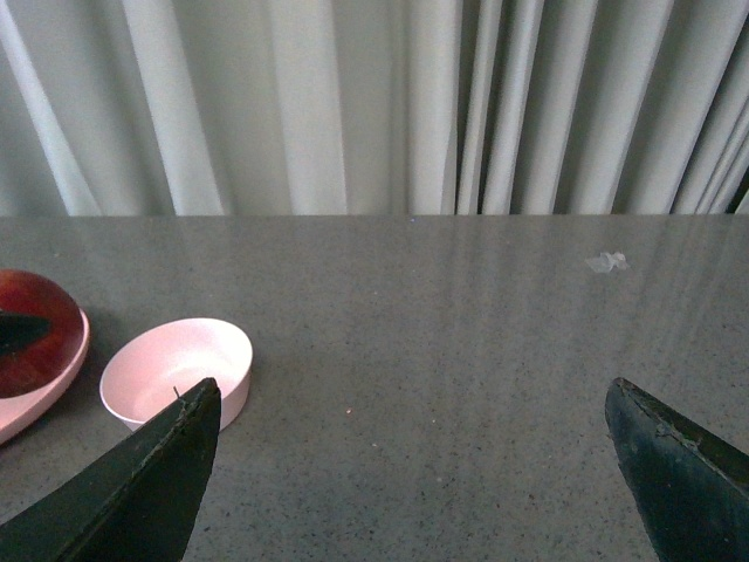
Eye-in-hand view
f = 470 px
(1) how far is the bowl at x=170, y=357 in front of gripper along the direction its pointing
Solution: Depth-wise, along the approach, the bowl at x=170, y=357 lies in front of the fingers by 25.6 centimetres.
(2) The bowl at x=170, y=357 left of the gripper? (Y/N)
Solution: Y.
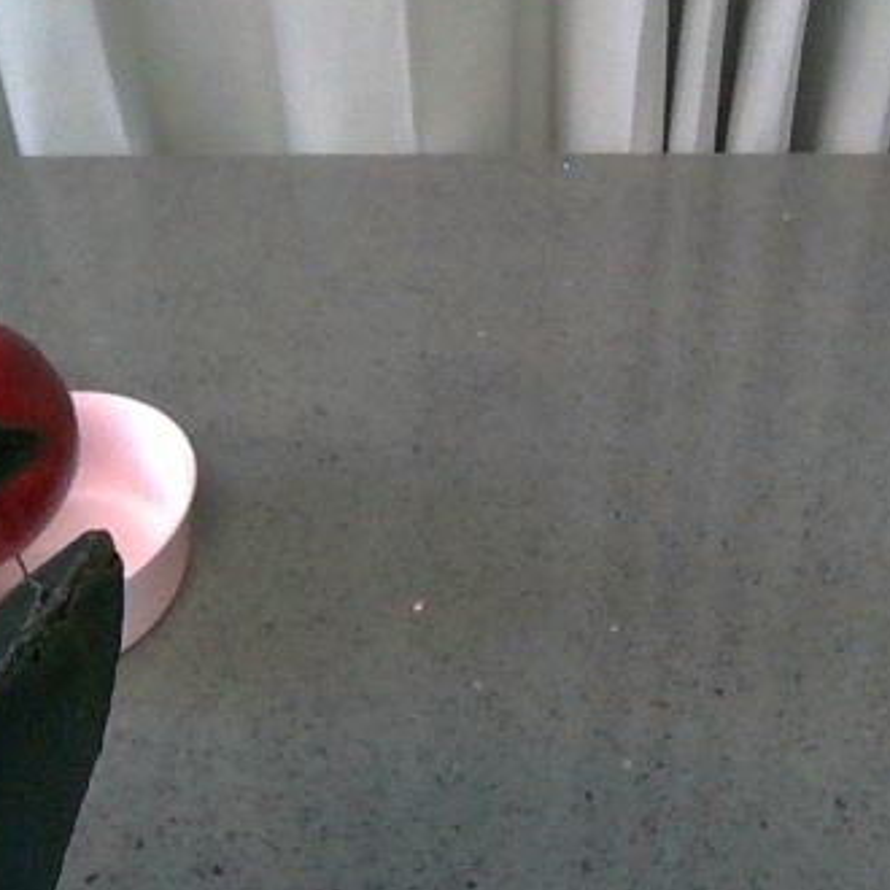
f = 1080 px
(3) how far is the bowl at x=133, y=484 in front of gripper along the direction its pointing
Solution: Depth-wise, along the approach, the bowl at x=133, y=484 lies in front of the fingers by 26.0 centimetres.
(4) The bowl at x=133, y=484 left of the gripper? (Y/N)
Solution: Y.
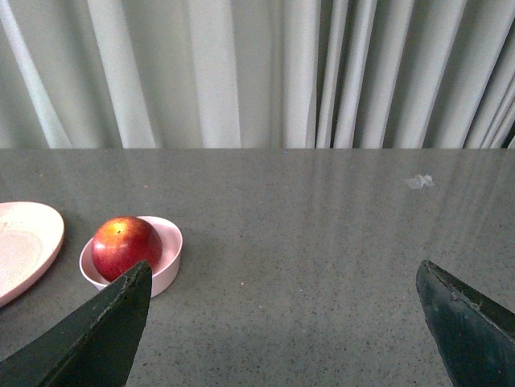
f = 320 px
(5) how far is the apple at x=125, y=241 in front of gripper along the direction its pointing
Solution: Depth-wise, along the approach, the apple at x=125, y=241 lies in front of the fingers by 20.3 centimetres.
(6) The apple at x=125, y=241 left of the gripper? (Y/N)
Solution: Y.
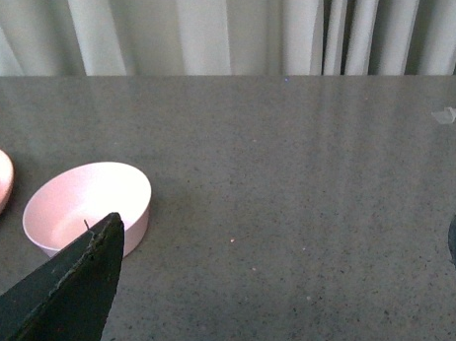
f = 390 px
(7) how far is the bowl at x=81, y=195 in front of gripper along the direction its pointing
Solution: Depth-wise, along the approach, the bowl at x=81, y=195 lies in front of the fingers by 25.6 centimetres.
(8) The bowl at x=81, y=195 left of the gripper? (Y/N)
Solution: Y.
